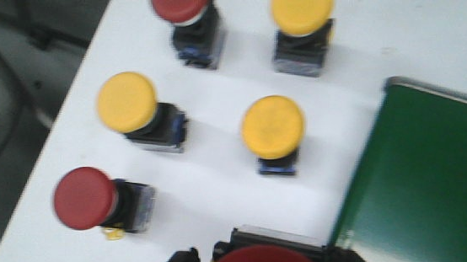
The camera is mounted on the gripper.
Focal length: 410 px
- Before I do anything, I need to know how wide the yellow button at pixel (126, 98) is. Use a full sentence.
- The real-world width of the yellow button at pixel (126, 98) is close to 1.4 inches.
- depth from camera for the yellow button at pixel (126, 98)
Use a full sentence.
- From the viewpoint of this photo, the yellow button at pixel (126, 98) is 10.0 inches away.
